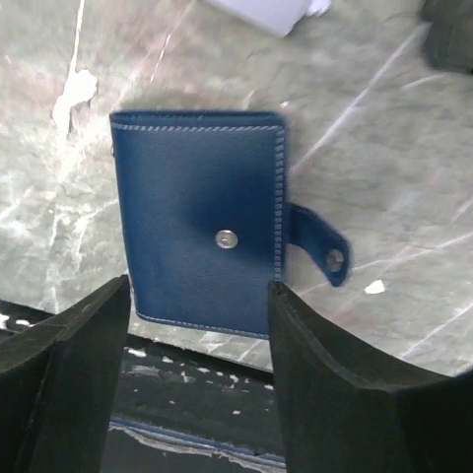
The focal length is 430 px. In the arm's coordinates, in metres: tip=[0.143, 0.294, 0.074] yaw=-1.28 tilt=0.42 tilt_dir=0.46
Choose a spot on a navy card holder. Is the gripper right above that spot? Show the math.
Navy card holder: pixel (212, 221)
Where the gripper would land: (208, 230)
Offset right in the image ~ 0.001 m
Offset up in the image ~ 0.005 m
Image right, in the arm's axes = (cos(yaw), sin(yaw)) = (cos(-1.28), sin(-1.28)) = (0.287, -0.958)
Image up, in the arm's axes = (-sin(yaw), cos(yaw)) = (0.958, 0.287)
Move = offset right * image right + offset up * image up = 0.001 * (0.287, -0.958) + 0.005 * (0.958, 0.287) = (0.005, 0.000) m
Goal = tip + move = (0.143, 0.294) + (0.005, 0.000) = (0.148, 0.294) m
Distance to move = sqrt(0.005**2 + 0.000**2) = 0.005 m
Lined up (within 0.02 m)? 0.005 < 0.02, so yes
